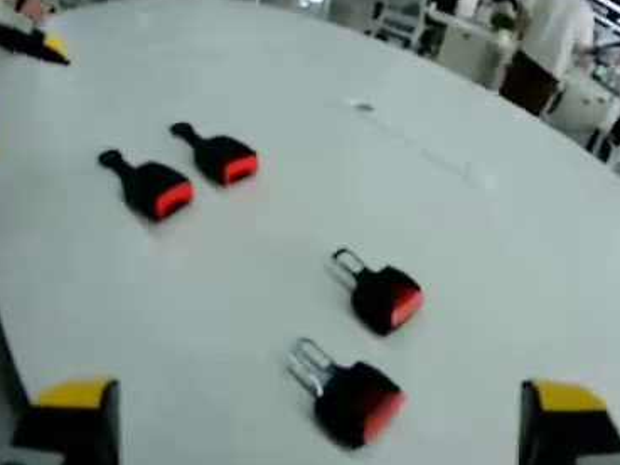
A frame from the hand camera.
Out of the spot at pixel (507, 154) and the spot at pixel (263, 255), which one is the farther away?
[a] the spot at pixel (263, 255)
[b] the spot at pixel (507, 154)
b
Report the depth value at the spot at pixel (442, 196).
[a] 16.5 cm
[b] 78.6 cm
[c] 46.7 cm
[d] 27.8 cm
c
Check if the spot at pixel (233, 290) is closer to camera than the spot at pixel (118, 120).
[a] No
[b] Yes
b
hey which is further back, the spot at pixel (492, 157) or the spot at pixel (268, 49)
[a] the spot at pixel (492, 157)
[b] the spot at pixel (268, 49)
b
